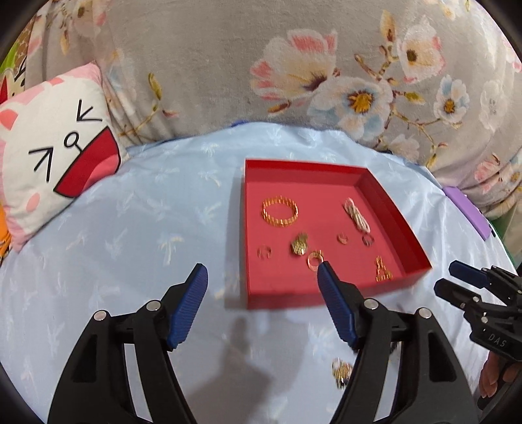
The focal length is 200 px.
<question>Imagine sliding the red tray at [281, 280] to where the jewelry at [274, 221] is: how far left/right, up/down and forward/back does it go, by the camera's axes? Measure in inches. Positive means right and down and forward. Format: JSON</question>
<answer>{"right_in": -0.2, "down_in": -2.6, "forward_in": 2.5}</answer>
<question>Estimate the width of the jewelry: is it above 1.7 in? Format: JSON</question>
<answer>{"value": true}</answer>
